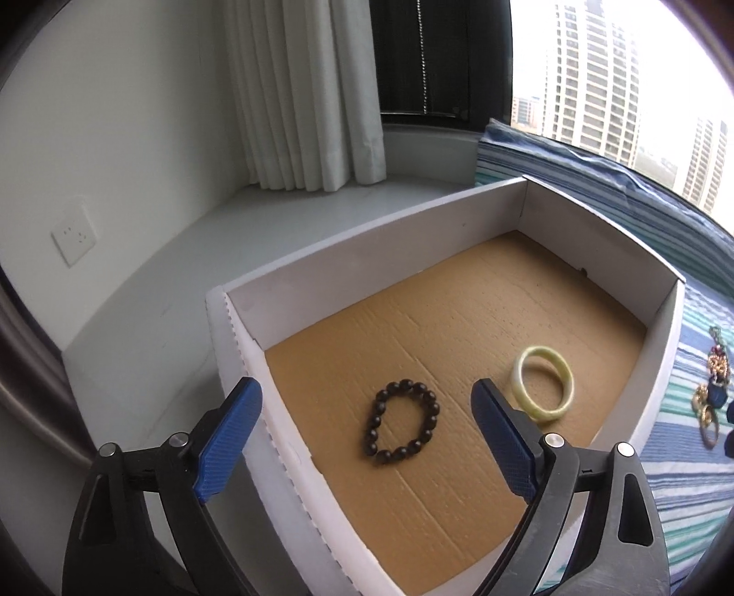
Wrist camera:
Comparing how far the surface at (497, 522) and the surface at (361, 388) are from the camera, the nearer is the surface at (497, 522).
As the crow flies, the surface at (361, 388) to the surface at (497, 522) is 17.9 cm.
Given the surface at (369, 83) and the surface at (146, 436), the farther one from the lens is the surface at (369, 83).
The depth of the surface at (577, 343) is 26.3 cm.
The surface at (411, 66) is at a depth of 52.8 cm.
